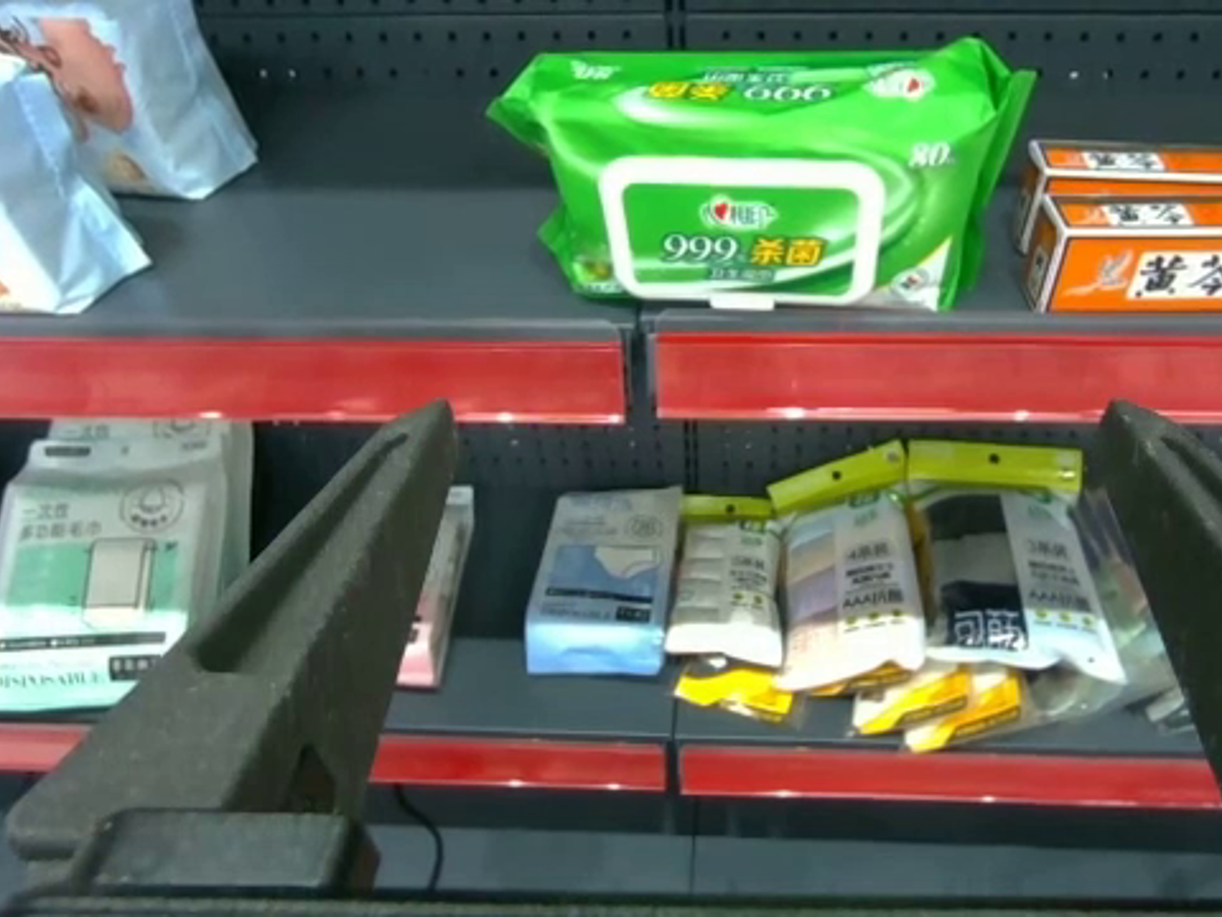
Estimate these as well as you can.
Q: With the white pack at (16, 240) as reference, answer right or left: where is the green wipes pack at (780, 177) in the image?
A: right
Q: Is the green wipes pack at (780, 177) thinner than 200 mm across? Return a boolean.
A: true
